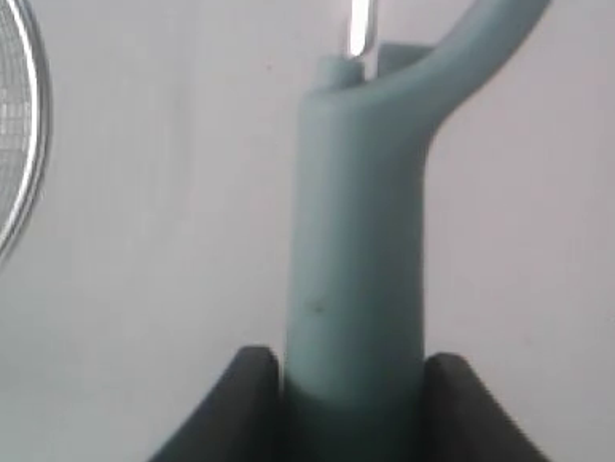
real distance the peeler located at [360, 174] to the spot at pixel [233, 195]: 24.7 centimetres
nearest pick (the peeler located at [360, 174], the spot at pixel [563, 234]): the peeler located at [360, 174]
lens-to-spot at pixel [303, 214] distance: 10.8 centimetres
